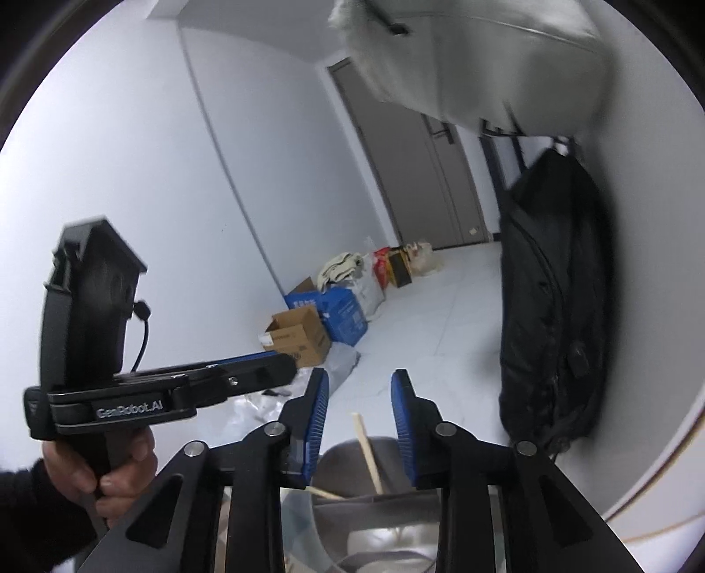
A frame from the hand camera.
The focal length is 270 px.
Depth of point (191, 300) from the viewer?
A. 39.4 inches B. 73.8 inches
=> A
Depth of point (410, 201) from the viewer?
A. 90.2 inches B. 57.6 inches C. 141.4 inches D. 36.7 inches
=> A
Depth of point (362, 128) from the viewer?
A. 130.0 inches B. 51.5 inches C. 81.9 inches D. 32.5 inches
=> C
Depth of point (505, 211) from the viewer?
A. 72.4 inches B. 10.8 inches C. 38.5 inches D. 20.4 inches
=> B
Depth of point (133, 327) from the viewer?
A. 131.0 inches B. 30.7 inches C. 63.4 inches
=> B
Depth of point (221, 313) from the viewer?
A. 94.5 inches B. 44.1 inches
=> B
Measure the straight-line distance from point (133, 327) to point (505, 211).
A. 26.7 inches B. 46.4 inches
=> B
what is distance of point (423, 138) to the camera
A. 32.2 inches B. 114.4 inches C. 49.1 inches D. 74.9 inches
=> D
